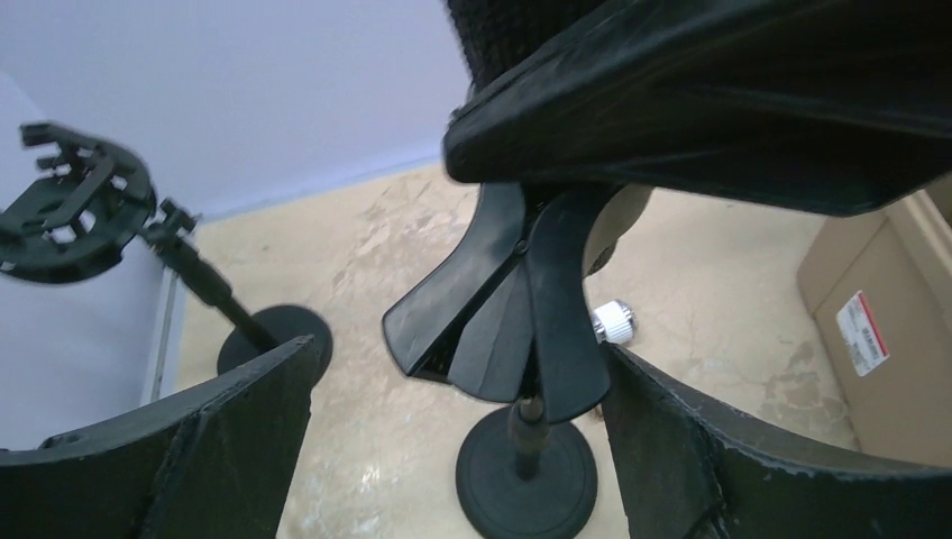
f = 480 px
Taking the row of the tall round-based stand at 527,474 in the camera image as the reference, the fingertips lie above it.
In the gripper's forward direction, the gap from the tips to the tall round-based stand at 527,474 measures 0.046 m.
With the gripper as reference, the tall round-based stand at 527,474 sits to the right.
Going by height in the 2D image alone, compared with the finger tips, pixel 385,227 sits higher.
